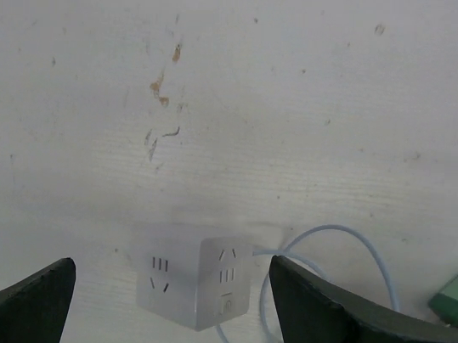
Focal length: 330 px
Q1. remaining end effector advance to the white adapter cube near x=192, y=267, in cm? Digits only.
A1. 3.5

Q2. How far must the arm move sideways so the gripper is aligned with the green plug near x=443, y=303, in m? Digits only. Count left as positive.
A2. -0.200

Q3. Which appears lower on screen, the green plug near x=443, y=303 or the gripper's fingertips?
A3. the green plug near x=443, y=303

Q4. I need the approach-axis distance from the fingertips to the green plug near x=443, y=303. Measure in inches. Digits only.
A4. 1.1

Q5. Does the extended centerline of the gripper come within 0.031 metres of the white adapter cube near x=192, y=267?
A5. nope

